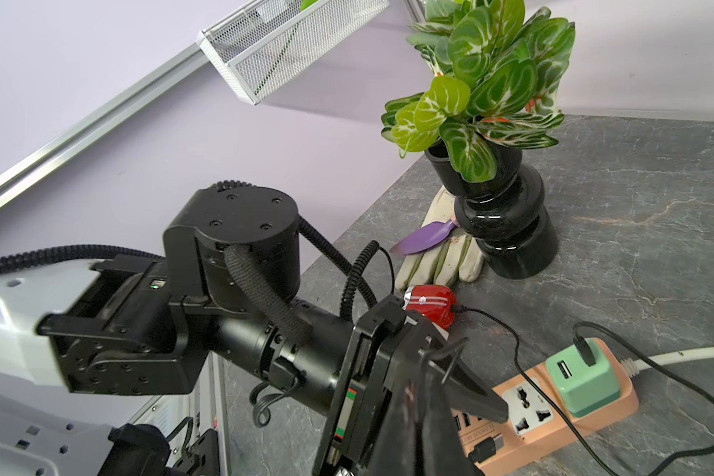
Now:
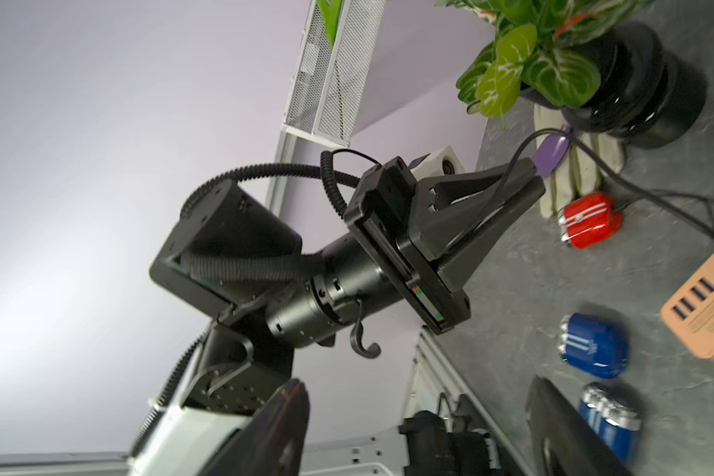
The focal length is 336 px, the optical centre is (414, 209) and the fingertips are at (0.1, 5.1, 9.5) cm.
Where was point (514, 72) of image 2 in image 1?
[435, 114]
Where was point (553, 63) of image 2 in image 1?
[468, 139]
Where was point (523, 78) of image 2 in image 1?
[440, 132]
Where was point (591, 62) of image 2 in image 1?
[494, 160]
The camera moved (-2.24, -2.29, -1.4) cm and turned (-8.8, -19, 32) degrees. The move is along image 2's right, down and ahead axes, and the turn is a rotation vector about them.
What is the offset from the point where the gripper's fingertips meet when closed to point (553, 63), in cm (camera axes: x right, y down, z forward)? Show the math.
In image 1: (468, 139)
Lens distortion: small, but non-square pixels can throw off triangulation
Depth by eye ≈ 21.8 cm
Right of the camera ≈ 9.1 cm
Down from the camera ≈ -8.8 cm
From the fingertips = (right, down, depth) − fingertips = (9.1, -8.8, 21.8) − (0.1, 5.1, 9.5) = (9.0, -13.9, 12.3) cm
Between the fingers? no
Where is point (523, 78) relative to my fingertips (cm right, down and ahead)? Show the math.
In image 1: (440, 132)
Lens distortion: small, but non-square pixels can throw off triangulation
Depth by eye ≈ 21.9 cm
Right of the camera ≈ 7.1 cm
Down from the camera ≈ -7.9 cm
From the fingertips = (right, down, depth) − fingertips = (7.1, -7.9, 21.9) − (0.1, 5.1, 9.5) = (7.0, -13.0, 12.4) cm
Between the fingers? no
